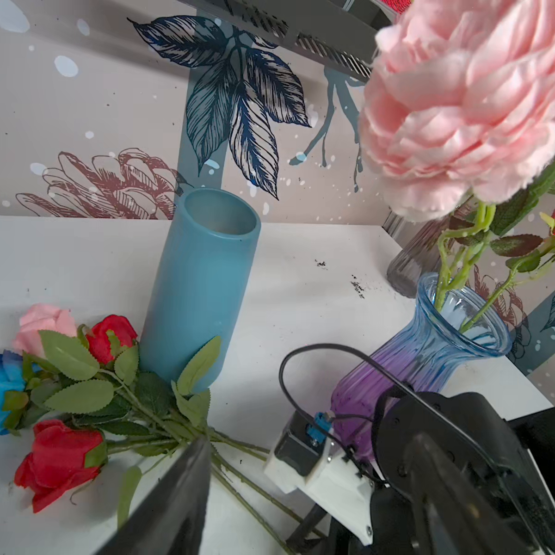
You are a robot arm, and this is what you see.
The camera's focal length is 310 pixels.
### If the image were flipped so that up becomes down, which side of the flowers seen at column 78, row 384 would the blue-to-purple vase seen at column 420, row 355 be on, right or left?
right

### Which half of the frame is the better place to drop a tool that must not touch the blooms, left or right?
right

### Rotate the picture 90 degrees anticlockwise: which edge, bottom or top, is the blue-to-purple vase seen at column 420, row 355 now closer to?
top

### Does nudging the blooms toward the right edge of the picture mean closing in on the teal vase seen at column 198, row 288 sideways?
yes

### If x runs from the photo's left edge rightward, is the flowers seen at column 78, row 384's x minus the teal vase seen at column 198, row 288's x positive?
no

